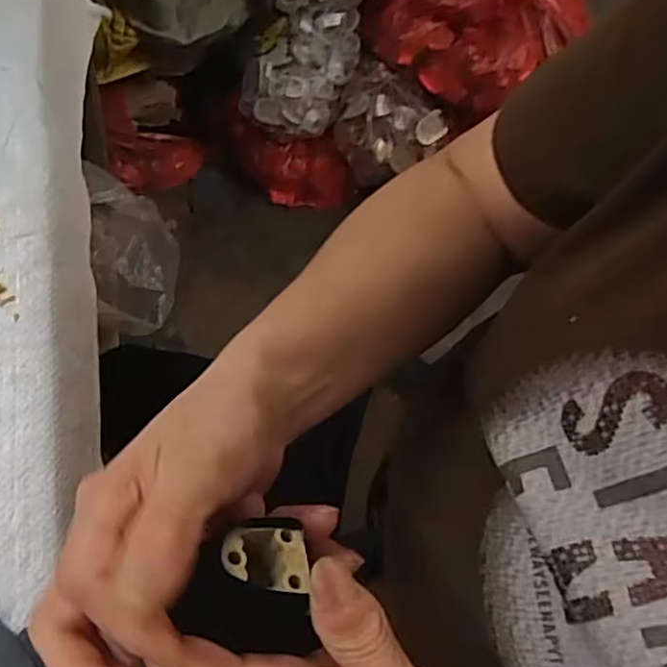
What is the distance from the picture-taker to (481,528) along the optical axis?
0.316 meters

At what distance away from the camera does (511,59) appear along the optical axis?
1.191m

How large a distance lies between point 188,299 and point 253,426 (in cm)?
103.6

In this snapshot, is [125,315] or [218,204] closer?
[125,315]

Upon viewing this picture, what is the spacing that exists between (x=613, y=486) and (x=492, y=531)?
0.068 m

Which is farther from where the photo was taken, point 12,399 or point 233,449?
point 12,399

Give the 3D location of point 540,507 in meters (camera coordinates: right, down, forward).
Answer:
(0.074, 0.067, 0.267)

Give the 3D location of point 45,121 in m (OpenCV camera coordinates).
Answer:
(-0.202, -0.147, 0.442)

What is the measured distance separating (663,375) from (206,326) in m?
1.049

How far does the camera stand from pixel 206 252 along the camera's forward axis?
127.4 cm

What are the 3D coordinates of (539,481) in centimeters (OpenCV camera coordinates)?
(7.4, 5.8, 27.2)

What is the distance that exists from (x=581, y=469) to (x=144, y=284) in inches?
32.64

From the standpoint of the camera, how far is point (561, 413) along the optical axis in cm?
26.9

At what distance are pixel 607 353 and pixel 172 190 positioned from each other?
1156mm

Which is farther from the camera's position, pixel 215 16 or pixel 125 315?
pixel 215 16

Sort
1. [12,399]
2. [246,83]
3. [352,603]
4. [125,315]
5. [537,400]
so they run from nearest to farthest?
1. [352,603]
2. [537,400]
3. [12,399]
4. [125,315]
5. [246,83]

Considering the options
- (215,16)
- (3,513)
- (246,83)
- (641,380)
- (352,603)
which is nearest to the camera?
(352,603)

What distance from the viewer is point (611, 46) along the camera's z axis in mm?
314

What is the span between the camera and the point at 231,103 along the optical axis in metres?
1.301

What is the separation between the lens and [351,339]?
29.8 centimetres

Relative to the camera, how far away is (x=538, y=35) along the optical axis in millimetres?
1192

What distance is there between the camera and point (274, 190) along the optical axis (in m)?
1.337

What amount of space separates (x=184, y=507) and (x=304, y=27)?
113.7cm
